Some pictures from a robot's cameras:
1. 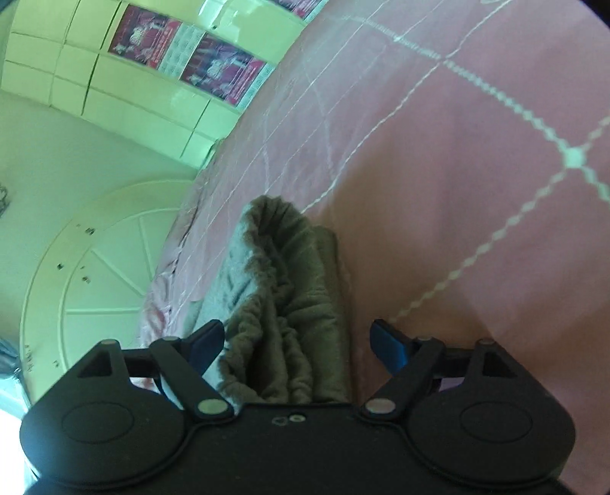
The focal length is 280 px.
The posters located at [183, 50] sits 133.6 centimetres from the camera.
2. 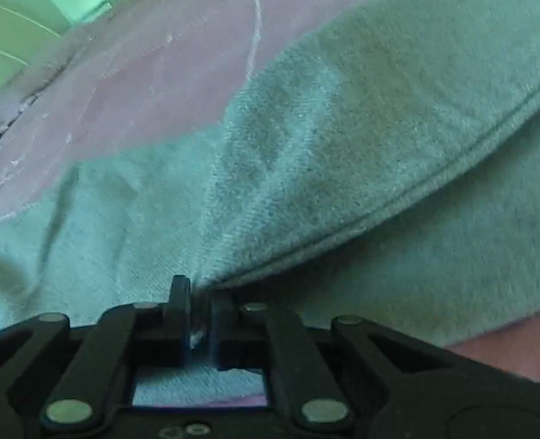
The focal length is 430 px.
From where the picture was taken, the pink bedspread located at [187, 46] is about 54.6 centimetres away.
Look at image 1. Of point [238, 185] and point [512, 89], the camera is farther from point [238, 185].
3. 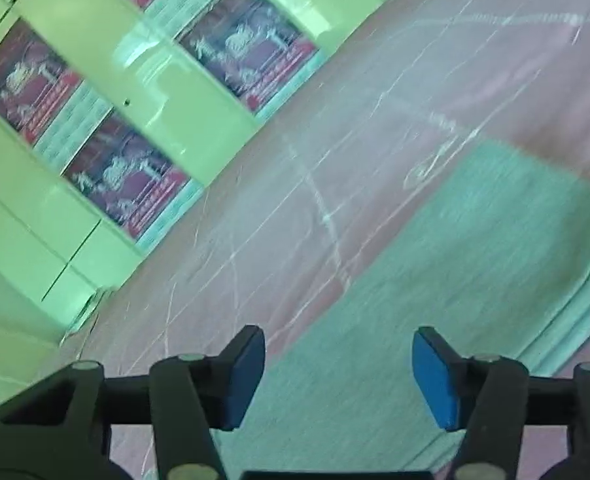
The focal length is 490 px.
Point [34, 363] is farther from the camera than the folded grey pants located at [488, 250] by 154.7 centimetres.
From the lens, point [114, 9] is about 176.0 centimetres away.
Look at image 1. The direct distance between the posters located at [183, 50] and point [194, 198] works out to 105.5 centimetres.
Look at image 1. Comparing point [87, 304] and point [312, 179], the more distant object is point [87, 304].
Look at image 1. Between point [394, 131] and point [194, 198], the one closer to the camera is point [394, 131].
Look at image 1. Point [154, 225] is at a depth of 151.5 centimetres.
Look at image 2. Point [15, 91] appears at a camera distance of 96.9 centimetres.
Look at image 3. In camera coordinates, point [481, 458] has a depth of 6.0 centimetres.
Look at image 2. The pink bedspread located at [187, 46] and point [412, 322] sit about 51.1 centimetres from each other.
